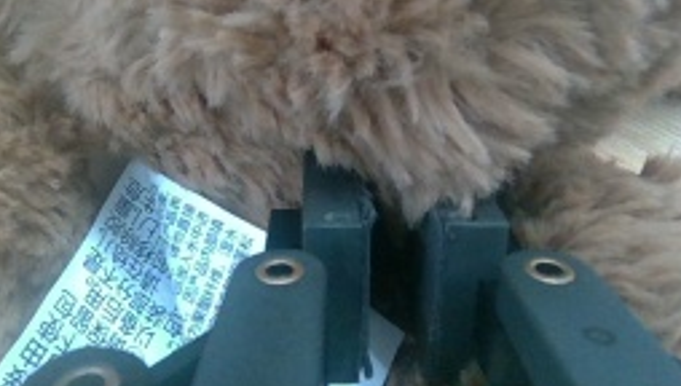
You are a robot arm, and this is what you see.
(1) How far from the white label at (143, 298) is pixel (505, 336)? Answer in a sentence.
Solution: They're about 2.4 inches apart.
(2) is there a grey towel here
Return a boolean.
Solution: False
